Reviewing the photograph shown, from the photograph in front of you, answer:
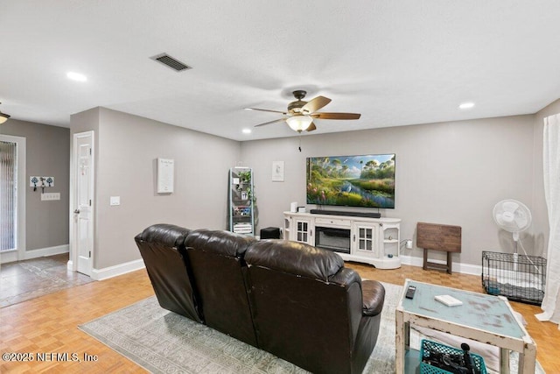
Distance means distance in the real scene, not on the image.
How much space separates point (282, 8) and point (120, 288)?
3.87m

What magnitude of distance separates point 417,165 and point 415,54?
291cm

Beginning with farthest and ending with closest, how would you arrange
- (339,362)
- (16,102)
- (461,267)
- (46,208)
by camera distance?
(46,208)
(461,267)
(16,102)
(339,362)

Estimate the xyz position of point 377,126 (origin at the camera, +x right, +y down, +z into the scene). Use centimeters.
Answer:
(183, -113, 486)

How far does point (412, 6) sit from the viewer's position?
63.6 inches

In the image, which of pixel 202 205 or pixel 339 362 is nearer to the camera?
pixel 339 362

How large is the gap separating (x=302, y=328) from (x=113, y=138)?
12.8 ft

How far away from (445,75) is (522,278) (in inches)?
135

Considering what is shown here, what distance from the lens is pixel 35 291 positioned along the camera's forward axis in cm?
344

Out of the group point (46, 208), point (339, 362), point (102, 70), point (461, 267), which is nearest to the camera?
point (339, 362)

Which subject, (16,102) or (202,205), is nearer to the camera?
(16,102)

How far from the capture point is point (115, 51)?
2.21m

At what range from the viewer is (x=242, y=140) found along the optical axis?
6.57m

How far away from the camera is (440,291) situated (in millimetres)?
2180

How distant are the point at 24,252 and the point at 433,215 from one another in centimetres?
750

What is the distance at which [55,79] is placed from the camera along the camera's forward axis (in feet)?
9.20

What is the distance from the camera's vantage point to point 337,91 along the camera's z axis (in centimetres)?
308

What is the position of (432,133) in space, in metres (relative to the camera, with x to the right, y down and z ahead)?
(2.68, -0.94, 4.54)

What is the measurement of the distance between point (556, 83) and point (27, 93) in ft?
20.1

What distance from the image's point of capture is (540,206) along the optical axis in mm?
3686

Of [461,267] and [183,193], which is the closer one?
[461,267]

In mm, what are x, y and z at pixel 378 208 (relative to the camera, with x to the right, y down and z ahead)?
(1898, 405, 4988)

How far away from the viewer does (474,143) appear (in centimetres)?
425
